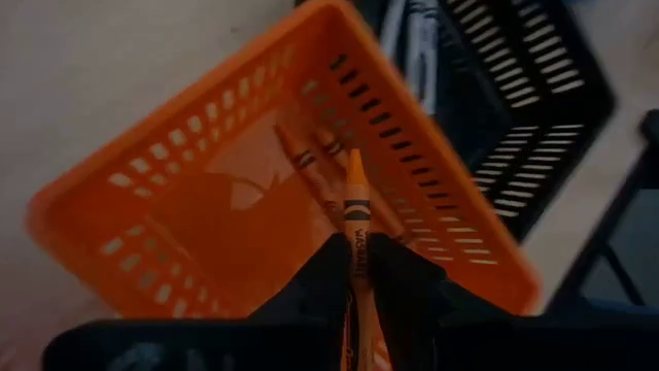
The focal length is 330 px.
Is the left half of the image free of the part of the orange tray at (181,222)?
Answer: no
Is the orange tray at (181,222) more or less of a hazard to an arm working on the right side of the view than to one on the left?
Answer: less
